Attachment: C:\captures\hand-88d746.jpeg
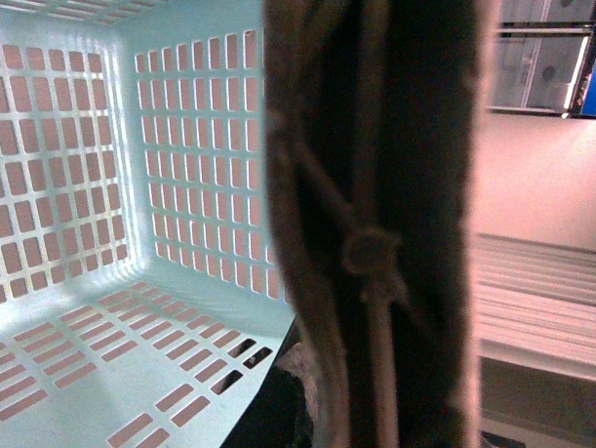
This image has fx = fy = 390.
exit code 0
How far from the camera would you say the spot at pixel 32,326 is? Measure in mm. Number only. 283
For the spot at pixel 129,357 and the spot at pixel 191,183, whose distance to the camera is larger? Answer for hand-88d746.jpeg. spot at pixel 191,183
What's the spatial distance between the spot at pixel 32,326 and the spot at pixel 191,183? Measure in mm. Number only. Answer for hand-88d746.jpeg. 159
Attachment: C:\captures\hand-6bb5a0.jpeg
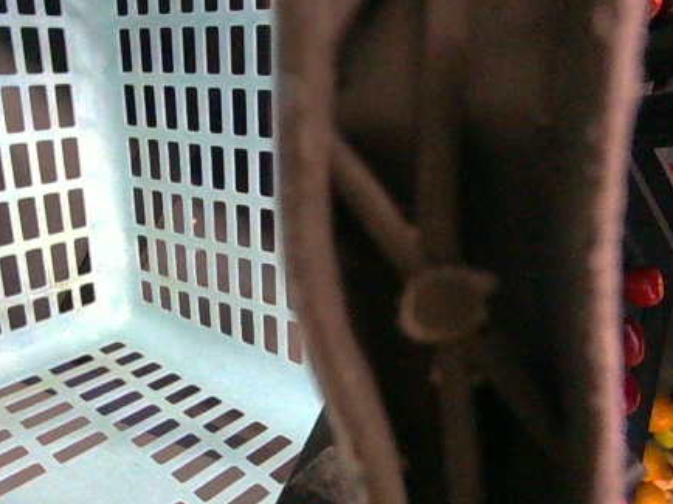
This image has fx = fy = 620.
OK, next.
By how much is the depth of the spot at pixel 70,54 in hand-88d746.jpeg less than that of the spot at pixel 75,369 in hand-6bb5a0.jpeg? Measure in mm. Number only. 44
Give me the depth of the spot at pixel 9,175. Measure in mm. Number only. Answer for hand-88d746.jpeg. 260
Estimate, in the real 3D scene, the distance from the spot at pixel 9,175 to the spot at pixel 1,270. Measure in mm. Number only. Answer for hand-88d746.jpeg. 68
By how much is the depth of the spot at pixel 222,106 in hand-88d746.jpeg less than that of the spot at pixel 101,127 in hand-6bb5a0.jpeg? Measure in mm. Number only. 51
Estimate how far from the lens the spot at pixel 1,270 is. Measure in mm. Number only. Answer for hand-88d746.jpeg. 269
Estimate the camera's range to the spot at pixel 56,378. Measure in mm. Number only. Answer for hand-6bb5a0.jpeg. 312
